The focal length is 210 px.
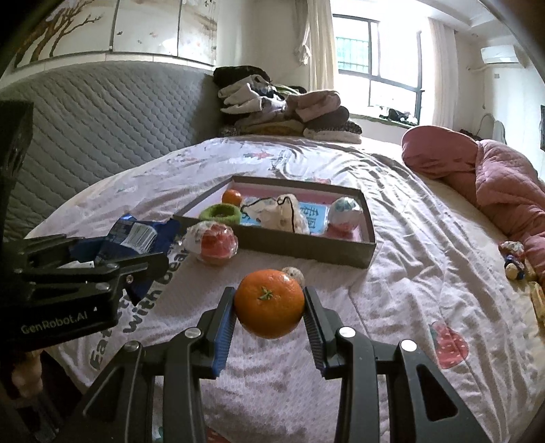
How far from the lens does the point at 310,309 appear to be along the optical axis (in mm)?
90

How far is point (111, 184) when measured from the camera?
1.784 ft

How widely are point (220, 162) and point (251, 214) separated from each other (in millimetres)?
459

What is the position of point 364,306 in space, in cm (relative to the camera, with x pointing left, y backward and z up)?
(-9.9, -19.5, -8.8)

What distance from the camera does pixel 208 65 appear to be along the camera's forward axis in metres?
1.487

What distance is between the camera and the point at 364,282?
22.7 centimetres

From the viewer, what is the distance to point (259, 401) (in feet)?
0.377

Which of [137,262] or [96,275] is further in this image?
[137,262]

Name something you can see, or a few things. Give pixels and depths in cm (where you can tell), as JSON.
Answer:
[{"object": "white drawstring pouch", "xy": [280, 214], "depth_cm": 27.2}, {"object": "wrapped red-and-white ball", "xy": [213, 245], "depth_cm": 22.8}, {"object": "blue-white ball", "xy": [347, 211], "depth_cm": 27.7}, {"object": "shallow grey box", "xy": [307, 249], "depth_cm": 26.4}, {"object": "green ring", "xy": [220, 213]}]

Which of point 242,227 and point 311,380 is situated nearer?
point 311,380

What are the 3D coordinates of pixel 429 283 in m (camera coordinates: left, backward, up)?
(-0.213, -0.217, -0.079)

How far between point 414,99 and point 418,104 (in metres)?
0.120

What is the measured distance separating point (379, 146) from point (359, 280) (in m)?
1.216

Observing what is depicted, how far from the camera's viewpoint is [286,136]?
1328 millimetres

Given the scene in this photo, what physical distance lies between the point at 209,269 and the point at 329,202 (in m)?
0.285

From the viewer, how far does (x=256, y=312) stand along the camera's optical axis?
0.091m

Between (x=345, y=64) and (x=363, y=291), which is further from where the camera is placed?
(x=345, y=64)

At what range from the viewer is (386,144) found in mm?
1347
